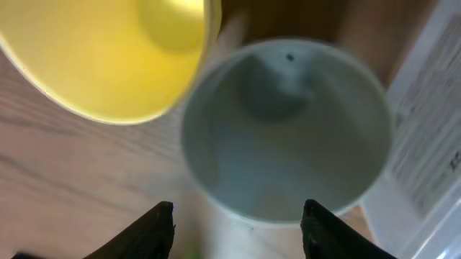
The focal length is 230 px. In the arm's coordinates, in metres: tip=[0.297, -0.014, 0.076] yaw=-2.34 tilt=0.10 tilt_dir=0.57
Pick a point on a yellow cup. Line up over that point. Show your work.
Yellow cup: at (108, 53)
Going straight down, the gripper lands at: (242, 125)
Error right in the image ≈ -0.066 m
Error up in the image ≈ 0.056 m
Image right, in the arm's axes = (cos(yaw), sin(yaw)) = (cos(-2.34), sin(-2.34)) = (-0.696, -0.718)
Image up, in the arm's axes = (-sin(yaw), cos(yaw)) = (0.718, -0.696)
Move = error right × image right + error up × image up = -0.066 × (-0.696, -0.718) + 0.056 × (0.718, -0.696) = (0.086, 0.008) m
Target = tip + move = (0.297, -0.014) + (0.086, 0.008) = (0.383, -0.006) m
Distance to move = √(0.086² + 0.008²) = 0.086 m
Already lined up (within 0.02 m)? 0.086 ≥ 0.02, so no
